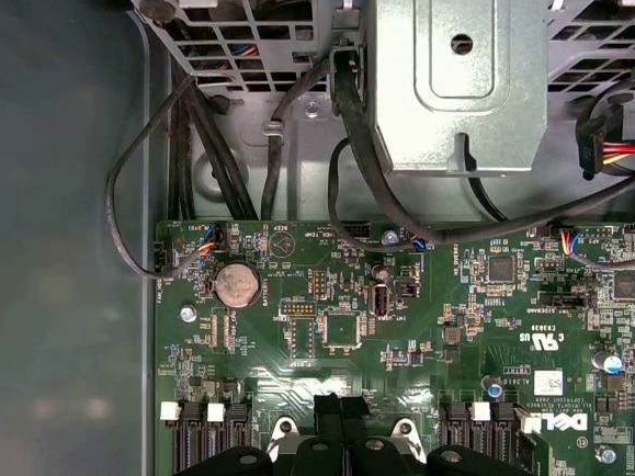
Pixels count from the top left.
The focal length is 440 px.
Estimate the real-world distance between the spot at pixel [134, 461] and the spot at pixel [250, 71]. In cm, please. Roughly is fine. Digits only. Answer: 18
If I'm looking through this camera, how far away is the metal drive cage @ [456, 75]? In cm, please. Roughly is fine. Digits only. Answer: 12
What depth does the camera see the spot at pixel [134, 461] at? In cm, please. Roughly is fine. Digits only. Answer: 19
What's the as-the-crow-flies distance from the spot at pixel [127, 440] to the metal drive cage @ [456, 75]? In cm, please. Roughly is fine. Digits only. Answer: 19
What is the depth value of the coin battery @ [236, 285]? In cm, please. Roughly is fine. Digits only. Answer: 20
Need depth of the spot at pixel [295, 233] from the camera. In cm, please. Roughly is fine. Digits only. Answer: 20
